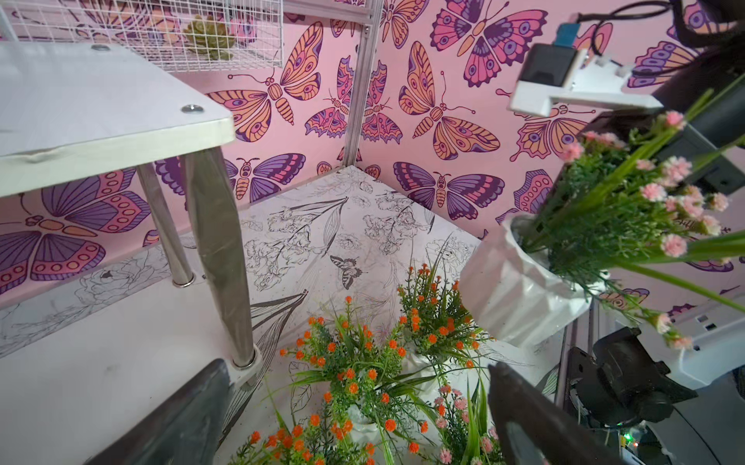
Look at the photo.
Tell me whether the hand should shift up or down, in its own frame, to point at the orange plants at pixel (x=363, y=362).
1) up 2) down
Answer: 2) down
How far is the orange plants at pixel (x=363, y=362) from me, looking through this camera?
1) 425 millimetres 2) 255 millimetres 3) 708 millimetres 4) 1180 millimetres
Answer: 2) 255 millimetres
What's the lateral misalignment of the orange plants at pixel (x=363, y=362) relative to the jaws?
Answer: right by 3 millimetres
